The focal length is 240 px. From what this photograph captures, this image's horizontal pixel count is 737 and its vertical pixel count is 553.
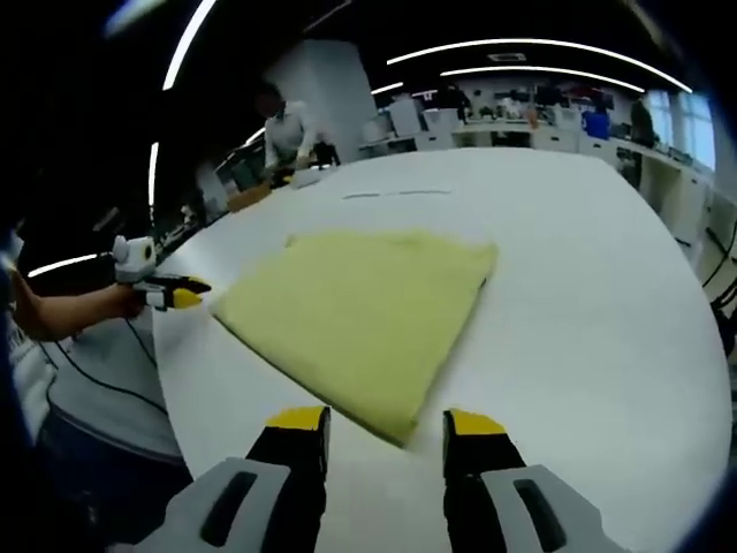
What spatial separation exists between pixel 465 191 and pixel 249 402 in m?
0.481

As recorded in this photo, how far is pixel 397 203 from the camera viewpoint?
45.6 centimetres

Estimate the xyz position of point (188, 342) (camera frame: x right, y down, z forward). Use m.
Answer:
(-0.293, 0.070, 0.284)

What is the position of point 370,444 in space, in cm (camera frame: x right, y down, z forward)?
(-0.7, 9.3, 13.5)

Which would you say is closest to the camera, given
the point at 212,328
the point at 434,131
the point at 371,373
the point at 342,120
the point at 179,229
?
the point at 371,373

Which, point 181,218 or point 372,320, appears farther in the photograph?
point 181,218

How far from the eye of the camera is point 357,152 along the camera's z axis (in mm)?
2806

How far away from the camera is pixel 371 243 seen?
13.28 inches

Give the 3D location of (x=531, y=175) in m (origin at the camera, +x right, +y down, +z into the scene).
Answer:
(0.353, -0.285, 0.443)

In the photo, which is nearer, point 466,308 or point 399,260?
point 466,308

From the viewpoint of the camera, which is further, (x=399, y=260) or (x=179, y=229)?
(x=179, y=229)

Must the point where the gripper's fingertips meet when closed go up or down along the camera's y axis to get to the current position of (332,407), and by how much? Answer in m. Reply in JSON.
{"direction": "down", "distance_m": 0.024}

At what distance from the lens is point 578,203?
30.1cm

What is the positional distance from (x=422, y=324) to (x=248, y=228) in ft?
2.457

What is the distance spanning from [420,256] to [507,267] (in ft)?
0.327

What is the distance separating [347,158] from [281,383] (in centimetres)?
317.3

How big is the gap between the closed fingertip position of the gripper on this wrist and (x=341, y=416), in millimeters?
54

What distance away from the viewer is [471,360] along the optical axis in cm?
16.3

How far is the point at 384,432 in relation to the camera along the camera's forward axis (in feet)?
0.455

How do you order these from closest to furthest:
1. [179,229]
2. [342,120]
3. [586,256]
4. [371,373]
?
[371,373]
[586,256]
[342,120]
[179,229]

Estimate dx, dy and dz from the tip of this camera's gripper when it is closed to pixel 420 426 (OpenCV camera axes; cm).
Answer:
(1.4, 2.5, 0.8)

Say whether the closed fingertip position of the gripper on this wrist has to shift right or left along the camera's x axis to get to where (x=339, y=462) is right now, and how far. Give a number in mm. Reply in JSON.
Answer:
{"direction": "left", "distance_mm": 37}

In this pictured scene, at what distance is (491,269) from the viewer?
0.762ft

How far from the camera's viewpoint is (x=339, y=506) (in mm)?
104

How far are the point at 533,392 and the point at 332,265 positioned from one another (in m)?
0.274

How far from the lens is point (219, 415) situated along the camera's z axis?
173mm

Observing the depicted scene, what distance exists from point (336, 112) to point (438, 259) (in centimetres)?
331.0
